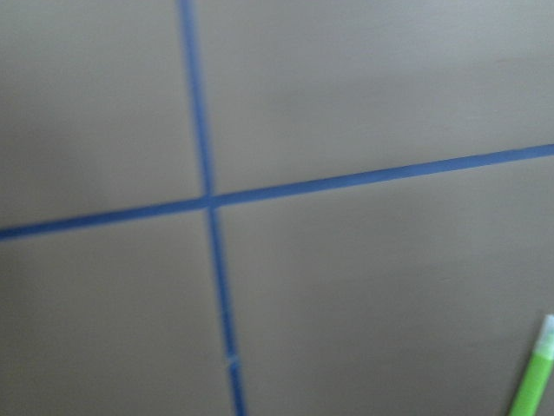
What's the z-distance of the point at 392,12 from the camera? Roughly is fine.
About 338 millimeters.
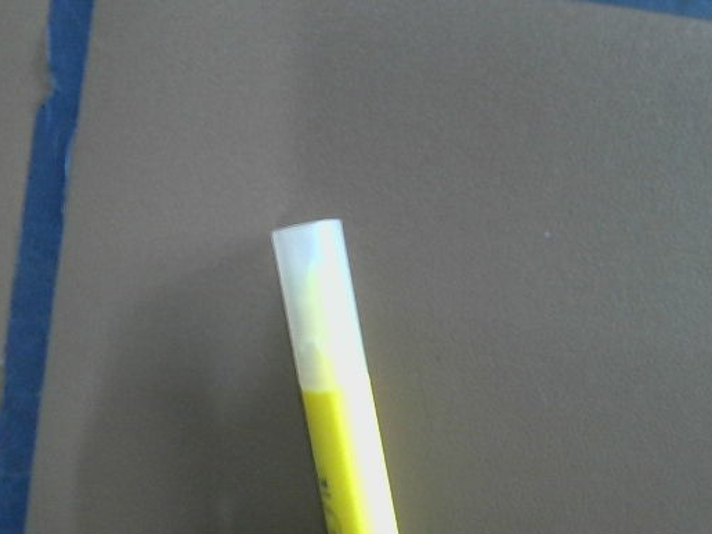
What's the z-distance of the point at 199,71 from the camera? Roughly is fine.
About 147 millimeters.
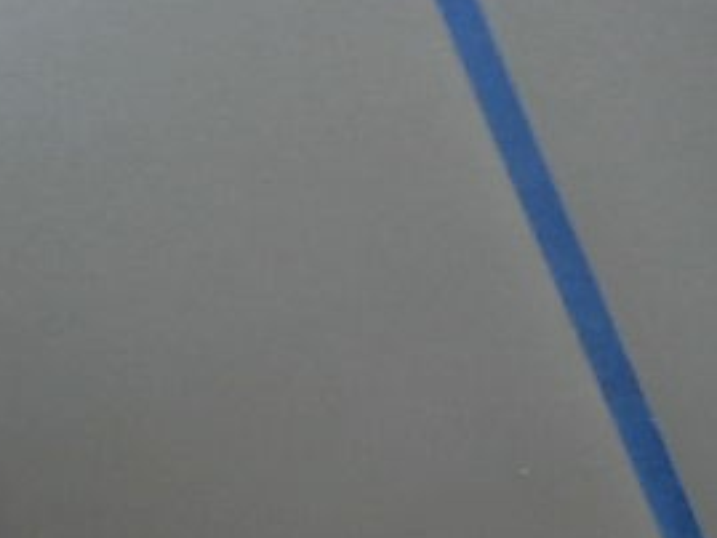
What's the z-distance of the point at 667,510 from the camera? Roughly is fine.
About 315 millimeters.
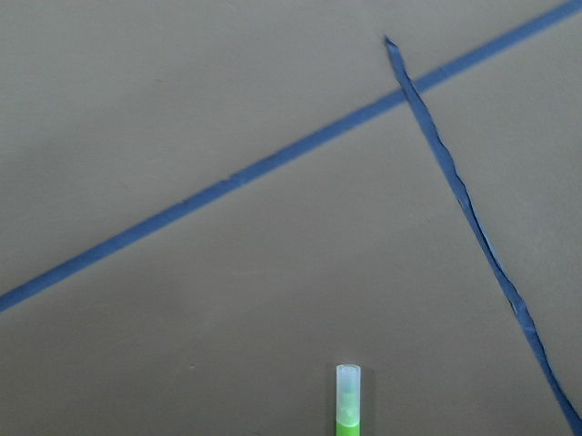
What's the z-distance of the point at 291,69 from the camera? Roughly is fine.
About 278 millimeters.
